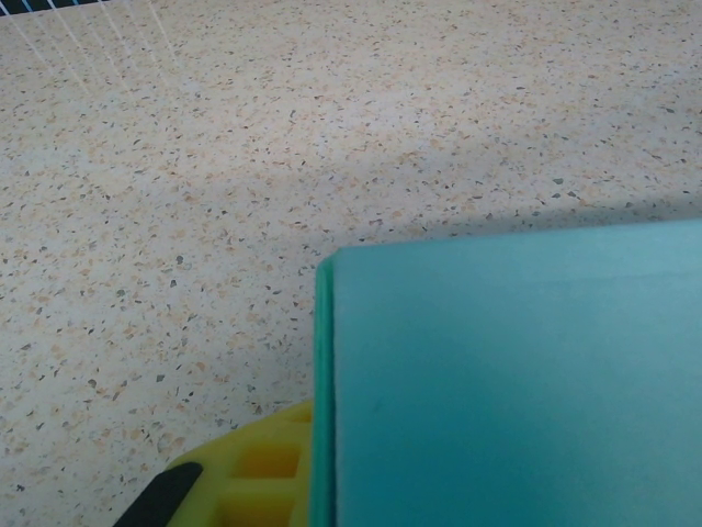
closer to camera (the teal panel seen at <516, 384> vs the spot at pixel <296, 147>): The teal panel seen at <516, 384>
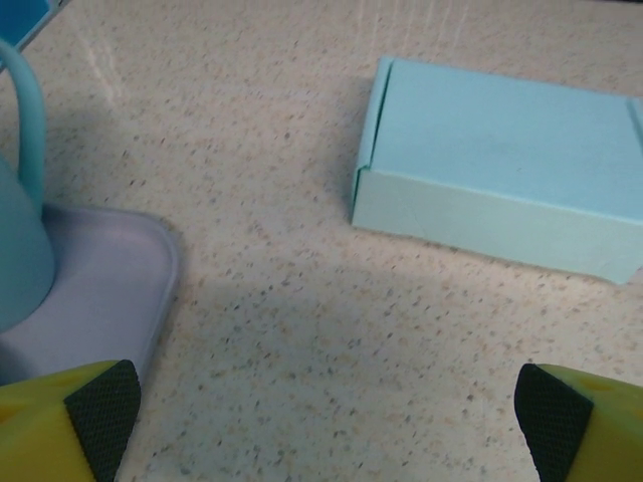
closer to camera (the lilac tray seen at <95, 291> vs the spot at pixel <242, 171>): The lilac tray seen at <95, 291>
